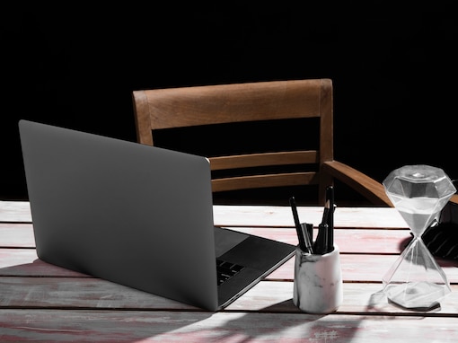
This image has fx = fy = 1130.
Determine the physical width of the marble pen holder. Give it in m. 0.07
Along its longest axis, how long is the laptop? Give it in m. 0.39
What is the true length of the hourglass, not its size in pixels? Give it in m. 0.21
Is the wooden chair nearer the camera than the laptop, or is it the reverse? laptop
